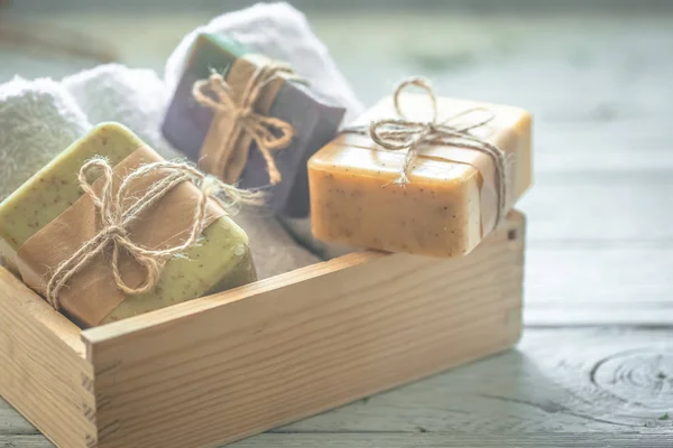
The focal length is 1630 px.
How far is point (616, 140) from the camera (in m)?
0.876
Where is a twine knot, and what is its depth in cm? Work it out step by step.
Position in the image: (131, 212)
Edges: (48, 281), (214, 178)
Size in pixels = √((214 − 48)² + (281 − 178)²) = 195 px
True size ≈ 6.7 cm
Depth = focal length × true size / size in pixels = 1630 × 6.7 / 195 = 56.0 cm
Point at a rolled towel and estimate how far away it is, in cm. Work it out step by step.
Position in the image: (125, 101)
Edges: (76, 73), (180, 155)
Size in pixels = √((180 − 76)² + (155 − 73)²) = 132 px
True size ≈ 5.4 cm
Depth = focal length × true size / size in pixels = 1630 × 5.4 / 132 = 66.7 cm
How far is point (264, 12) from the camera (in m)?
0.685
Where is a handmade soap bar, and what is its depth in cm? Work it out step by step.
Position in the image: (430, 189)
Edges: (311, 212), (528, 151)
Size in pixels = √((528 − 311)² + (212 − 151)²) = 225 px
True size ≈ 8.1 cm
Depth = focal length × true size / size in pixels = 1630 × 8.1 / 225 = 58.7 cm
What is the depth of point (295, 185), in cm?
62.8
